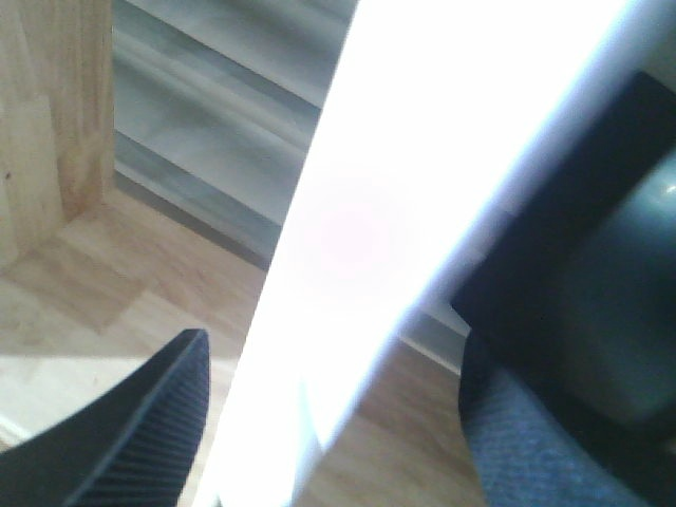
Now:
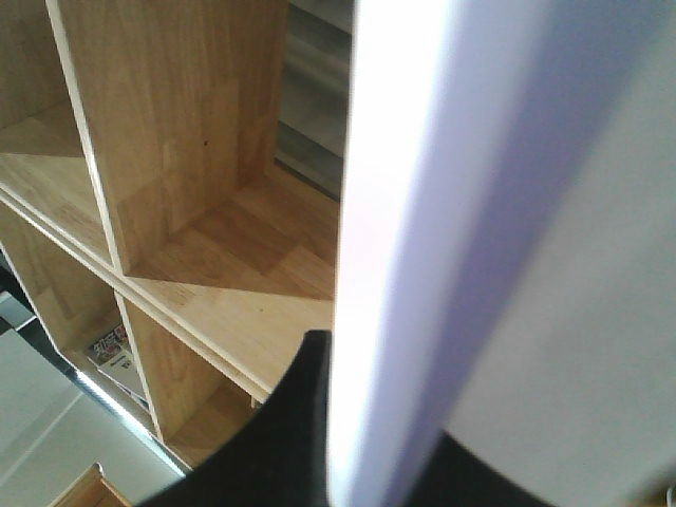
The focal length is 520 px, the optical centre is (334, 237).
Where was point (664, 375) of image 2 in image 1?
out of view
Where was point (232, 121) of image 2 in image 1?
[46, 146]
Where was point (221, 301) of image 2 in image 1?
[40, 375]
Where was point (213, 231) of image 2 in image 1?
[31, 281]
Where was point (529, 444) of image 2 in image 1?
out of view
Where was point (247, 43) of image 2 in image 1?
[55, 50]
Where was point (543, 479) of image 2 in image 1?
out of view
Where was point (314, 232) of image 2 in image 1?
[166, 272]
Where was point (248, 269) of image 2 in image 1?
[79, 328]
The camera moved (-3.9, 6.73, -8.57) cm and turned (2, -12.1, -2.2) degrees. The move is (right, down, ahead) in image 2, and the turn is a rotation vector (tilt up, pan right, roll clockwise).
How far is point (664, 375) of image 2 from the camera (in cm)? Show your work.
Match in image 1: out of view, so can't triangulate
Depth ≈ 18.2 cm
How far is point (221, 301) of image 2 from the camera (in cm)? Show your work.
Match in image 1: (40, 375)
Lens distortion: small
With the camera's turn undone = (40, 375) rotated by (-2, 12.1, 2.2) degrees = (164, 373)
Parallax in y = 373 - 301 = 72 px
Pixels from centre = 373 - 237 = 136 px
Depth = (focal length * move down - pixels from centre * move ahead) / parallax = (520 * 6.73 - 136 * (-8.57)) / 72 = (3499.6 - (-1165.52)) / 72 = 4665.12 / 72 = 64.8 cm
